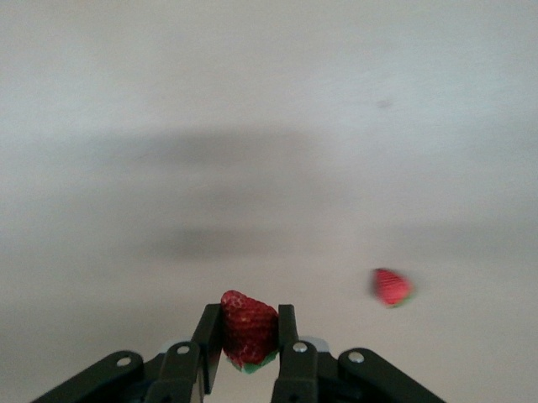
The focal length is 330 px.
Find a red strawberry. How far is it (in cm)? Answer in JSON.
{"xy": [247, 324], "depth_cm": 14.6}
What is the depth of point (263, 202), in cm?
31.0
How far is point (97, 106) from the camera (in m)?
0.300
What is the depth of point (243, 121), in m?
0.293
